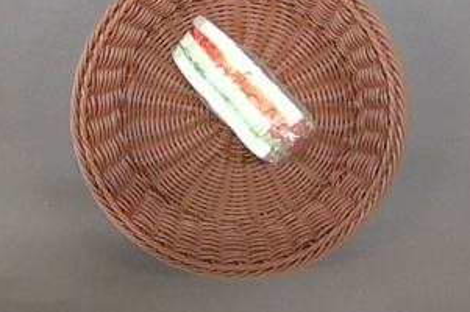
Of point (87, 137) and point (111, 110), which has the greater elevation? point (87, 137)
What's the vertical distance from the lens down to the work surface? 58 centimetres
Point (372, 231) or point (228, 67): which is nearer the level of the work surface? point (372, 231)
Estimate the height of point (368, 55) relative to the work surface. 4 centimetres
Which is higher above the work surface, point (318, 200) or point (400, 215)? point (318, 200)
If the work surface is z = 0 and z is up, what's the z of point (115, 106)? 2 centimetres
